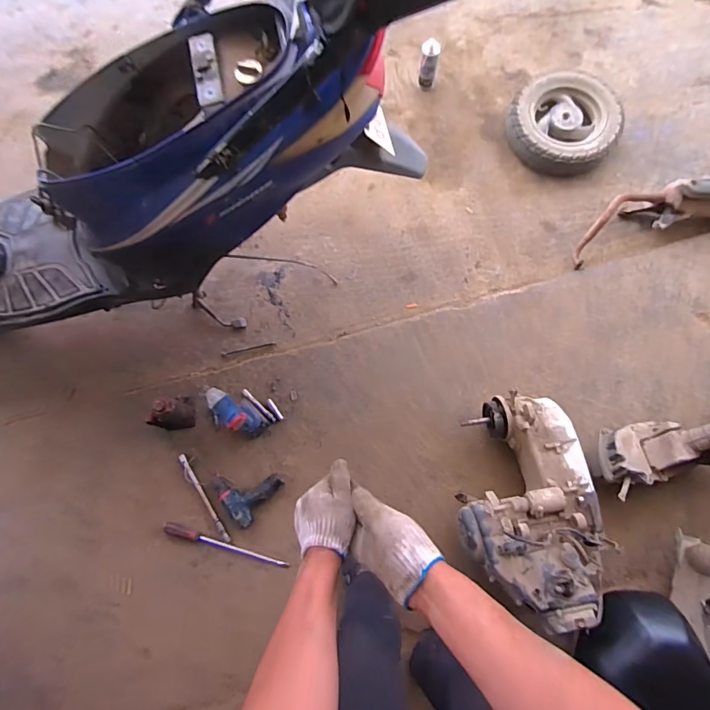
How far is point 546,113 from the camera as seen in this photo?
5.529 feet

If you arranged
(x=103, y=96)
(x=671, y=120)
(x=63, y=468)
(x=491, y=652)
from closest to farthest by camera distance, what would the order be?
(x=491, y=652), (x=103, y=96), (x=63, y=468), (x=671, y=120)

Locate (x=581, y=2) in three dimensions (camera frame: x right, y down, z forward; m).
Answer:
(0.968, -1.506, 1.902)

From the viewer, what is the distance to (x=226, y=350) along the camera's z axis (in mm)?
1541

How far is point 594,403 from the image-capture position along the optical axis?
1.403 metres

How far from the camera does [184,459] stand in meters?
1.424

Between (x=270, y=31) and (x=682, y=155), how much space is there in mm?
1609

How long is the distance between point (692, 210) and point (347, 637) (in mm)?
1725

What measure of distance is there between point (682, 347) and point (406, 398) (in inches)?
37.70

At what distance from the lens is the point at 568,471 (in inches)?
47.30

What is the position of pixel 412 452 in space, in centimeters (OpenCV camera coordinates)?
(18.2, 31.0, 141.9)

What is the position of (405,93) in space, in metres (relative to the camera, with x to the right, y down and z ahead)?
(0.207, -1.060, 1.804)

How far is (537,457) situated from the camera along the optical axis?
123.6 centimetres

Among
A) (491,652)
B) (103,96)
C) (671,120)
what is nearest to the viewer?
(491,652)

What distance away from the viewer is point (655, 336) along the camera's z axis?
4.732 feet

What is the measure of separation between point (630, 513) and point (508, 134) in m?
1.371

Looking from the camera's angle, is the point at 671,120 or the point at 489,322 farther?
the point at 671,120

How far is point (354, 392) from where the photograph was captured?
1.484m

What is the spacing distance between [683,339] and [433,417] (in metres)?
0.902

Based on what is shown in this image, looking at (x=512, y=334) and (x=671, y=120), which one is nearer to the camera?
(x=512, y=334)

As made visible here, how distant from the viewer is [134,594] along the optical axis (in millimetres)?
1335

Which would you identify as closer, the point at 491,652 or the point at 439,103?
the point at 491,652

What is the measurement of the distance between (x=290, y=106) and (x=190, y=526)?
3.910 ft
